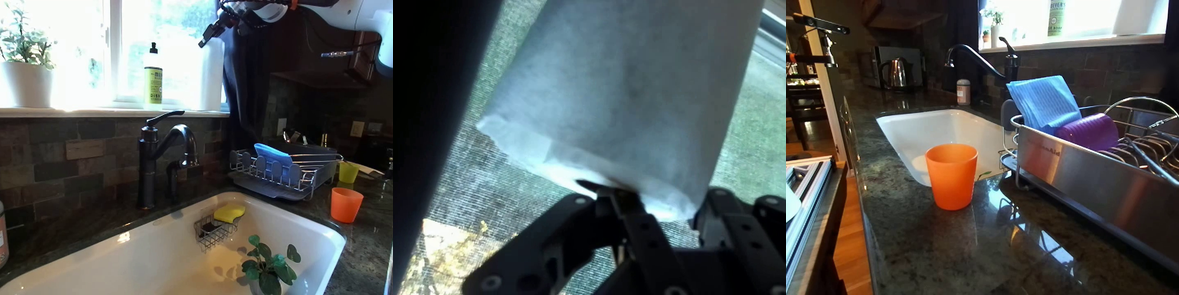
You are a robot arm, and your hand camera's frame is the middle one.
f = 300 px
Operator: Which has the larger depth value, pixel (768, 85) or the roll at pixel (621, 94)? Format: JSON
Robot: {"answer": "pixel (768, 85)"}
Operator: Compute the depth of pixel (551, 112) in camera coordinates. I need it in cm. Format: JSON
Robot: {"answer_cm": 11.6}
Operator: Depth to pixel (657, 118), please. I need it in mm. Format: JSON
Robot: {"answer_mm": 118}
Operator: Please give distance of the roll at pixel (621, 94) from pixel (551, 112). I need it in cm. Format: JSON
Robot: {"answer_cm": 2.8}
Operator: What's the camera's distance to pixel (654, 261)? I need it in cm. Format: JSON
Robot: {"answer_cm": 7.9}
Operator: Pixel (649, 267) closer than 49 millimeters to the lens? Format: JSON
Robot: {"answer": false}
